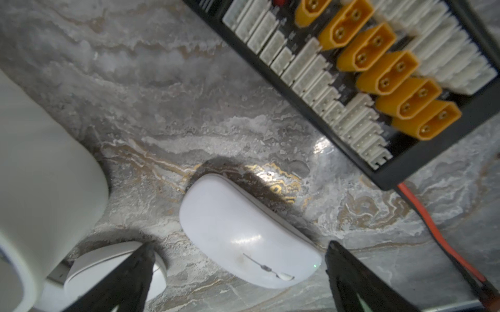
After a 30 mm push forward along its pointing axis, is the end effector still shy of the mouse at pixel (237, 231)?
No.
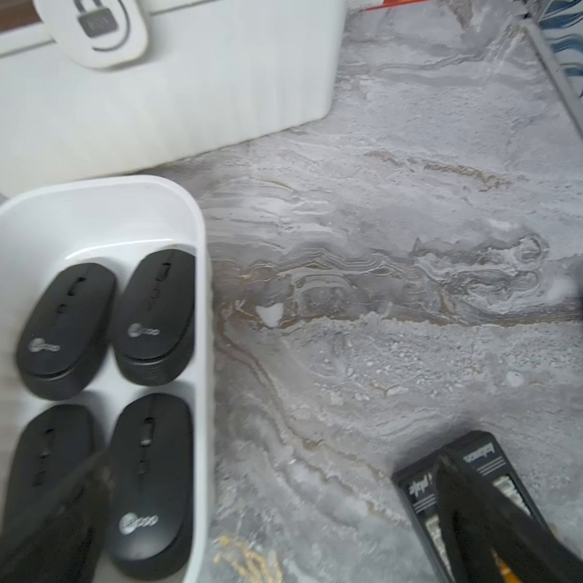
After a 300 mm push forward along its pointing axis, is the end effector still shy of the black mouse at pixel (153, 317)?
No.
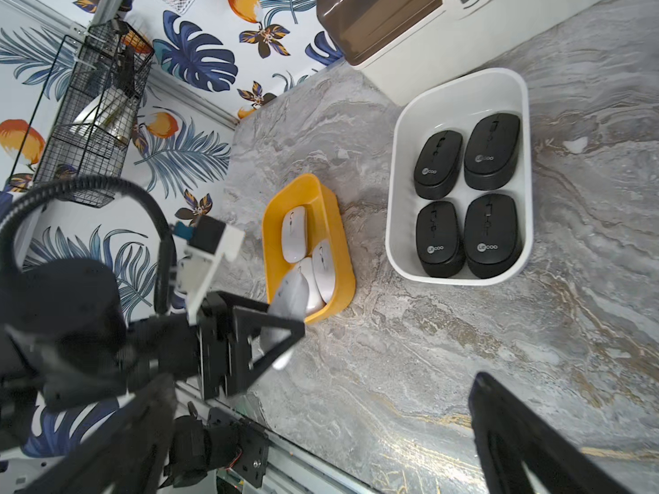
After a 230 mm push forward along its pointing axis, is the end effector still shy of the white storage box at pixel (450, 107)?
Yes.
